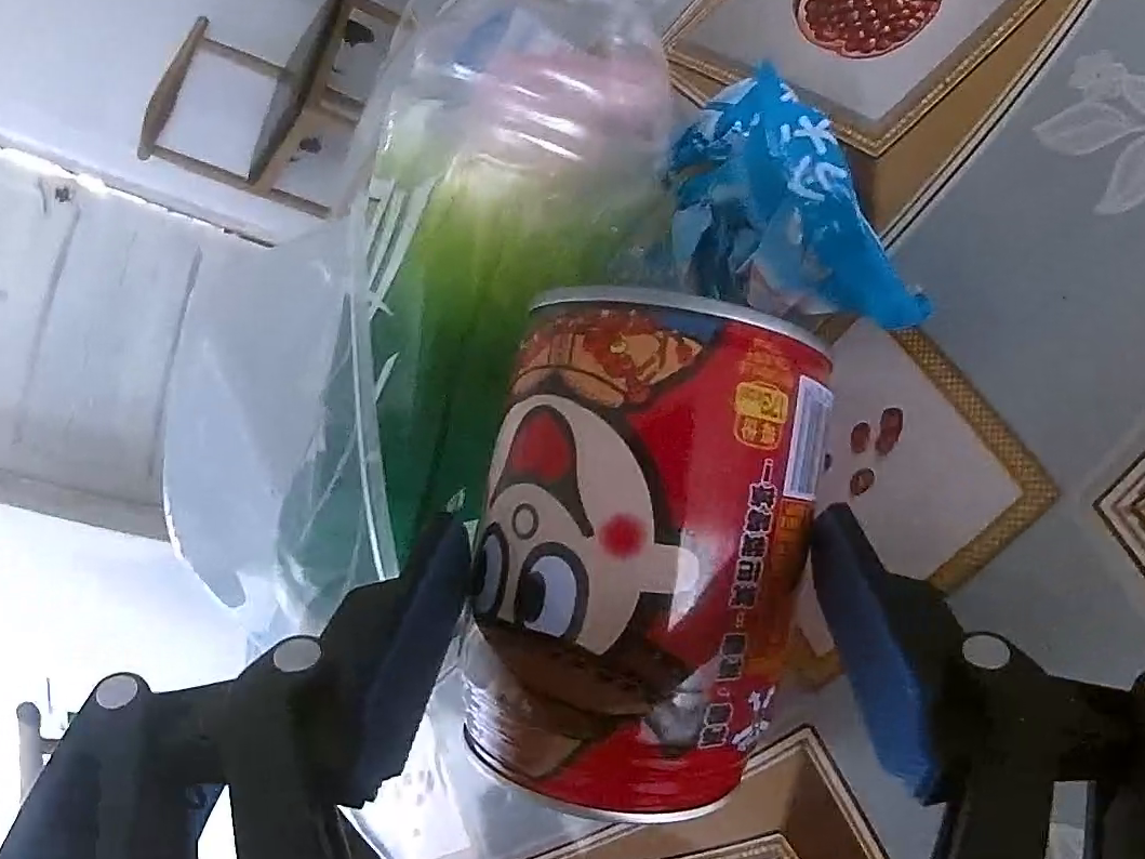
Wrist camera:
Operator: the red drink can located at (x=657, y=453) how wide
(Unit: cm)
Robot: Best guess: 5 cm.
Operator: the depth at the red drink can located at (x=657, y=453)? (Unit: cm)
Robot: 10 cm, roughly.
